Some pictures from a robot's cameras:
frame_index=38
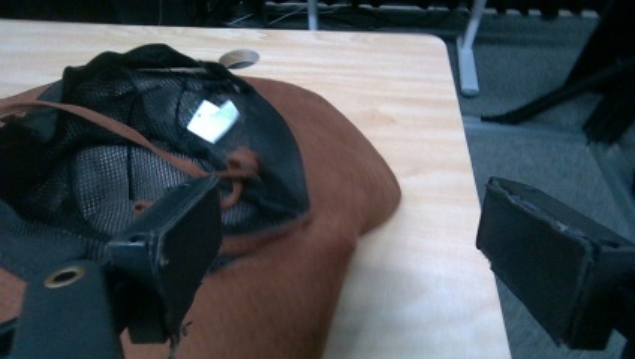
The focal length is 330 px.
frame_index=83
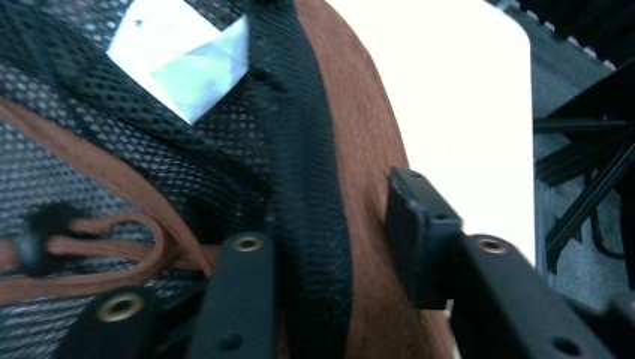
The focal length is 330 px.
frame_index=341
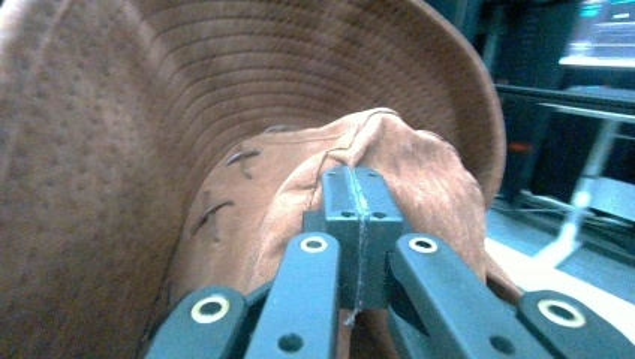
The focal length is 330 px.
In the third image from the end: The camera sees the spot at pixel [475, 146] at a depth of 1127 mm.
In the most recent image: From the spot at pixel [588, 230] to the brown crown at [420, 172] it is 2078 mm.
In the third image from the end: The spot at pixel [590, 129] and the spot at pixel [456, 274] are 1263 mm apart.
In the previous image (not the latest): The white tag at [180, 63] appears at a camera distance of 128 mm.
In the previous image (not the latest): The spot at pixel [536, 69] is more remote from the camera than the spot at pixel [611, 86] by 556 mm.
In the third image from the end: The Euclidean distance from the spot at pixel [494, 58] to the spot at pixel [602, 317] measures 1747 mm.
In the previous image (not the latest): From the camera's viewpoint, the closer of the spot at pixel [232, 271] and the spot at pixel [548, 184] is the spot at pixel [232, 271].
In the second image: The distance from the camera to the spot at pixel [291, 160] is 92 mm.
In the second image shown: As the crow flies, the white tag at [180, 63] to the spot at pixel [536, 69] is 1776 mm.
